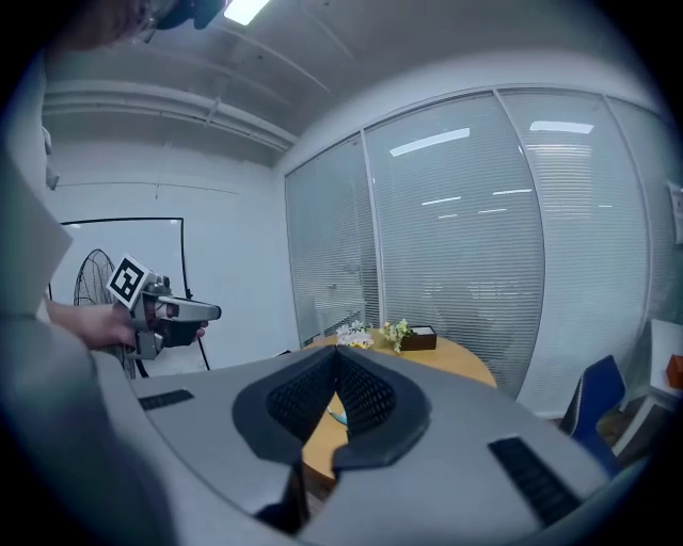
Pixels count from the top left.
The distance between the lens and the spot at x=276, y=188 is 6 feet.
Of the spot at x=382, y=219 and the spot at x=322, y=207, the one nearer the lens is the spot at x=382, y=219.
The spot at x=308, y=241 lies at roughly 5 feet from the camera.
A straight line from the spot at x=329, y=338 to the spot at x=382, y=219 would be 3 feet long.
